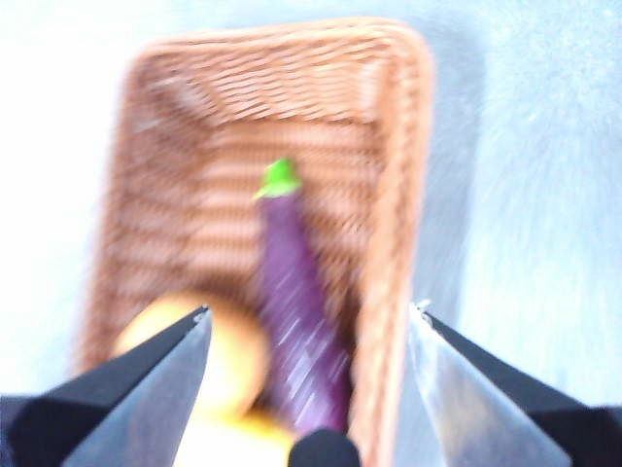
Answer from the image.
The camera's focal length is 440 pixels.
distance, fingertips to the yellow vegetable near <234, 441>	0.081 m
